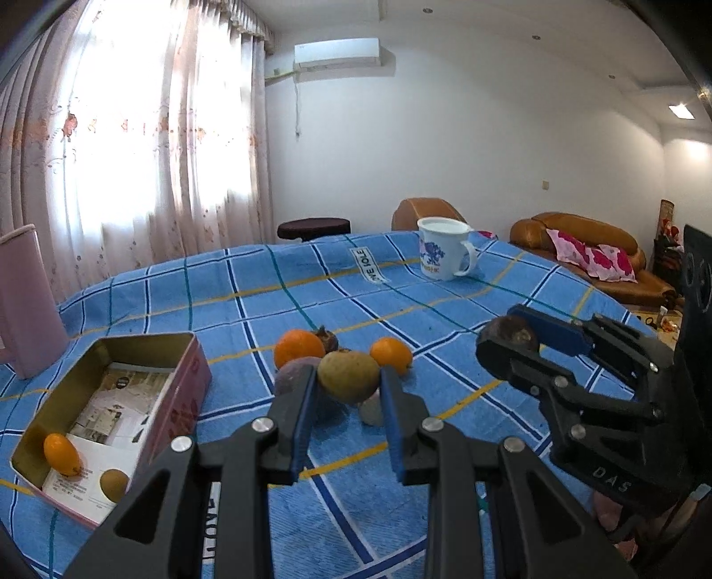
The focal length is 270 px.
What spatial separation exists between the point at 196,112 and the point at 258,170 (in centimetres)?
93.7

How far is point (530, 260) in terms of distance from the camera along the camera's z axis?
16.05 inches

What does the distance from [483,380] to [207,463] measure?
9.16 inches

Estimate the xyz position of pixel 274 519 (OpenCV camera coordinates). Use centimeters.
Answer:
(-4.3, 12.5, 11.9)

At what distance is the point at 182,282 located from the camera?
38.8cm

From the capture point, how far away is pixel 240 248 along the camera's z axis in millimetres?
448

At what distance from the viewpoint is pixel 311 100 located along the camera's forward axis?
80.41 inches

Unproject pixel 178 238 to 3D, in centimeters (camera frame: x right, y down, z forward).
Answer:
(-89.6, -34.9, 120.7)

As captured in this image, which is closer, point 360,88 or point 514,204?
point 360,88

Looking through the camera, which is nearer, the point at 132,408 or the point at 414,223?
the point at 132,408

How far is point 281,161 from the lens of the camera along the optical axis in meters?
2.316

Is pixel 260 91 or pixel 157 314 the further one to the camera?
pixel 260 91

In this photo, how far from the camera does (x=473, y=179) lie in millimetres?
2232

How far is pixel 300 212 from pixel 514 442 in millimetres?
2674

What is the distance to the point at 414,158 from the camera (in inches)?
87.46

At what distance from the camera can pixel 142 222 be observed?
3.288 feet

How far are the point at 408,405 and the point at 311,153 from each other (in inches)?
104.77

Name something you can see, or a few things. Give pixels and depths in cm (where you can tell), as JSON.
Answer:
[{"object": "greenish-brown fruit", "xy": [348, 377], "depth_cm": 10.8}, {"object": "table", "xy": [445, 312], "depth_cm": 34.6}, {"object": "tin box", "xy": [67, 401]}]
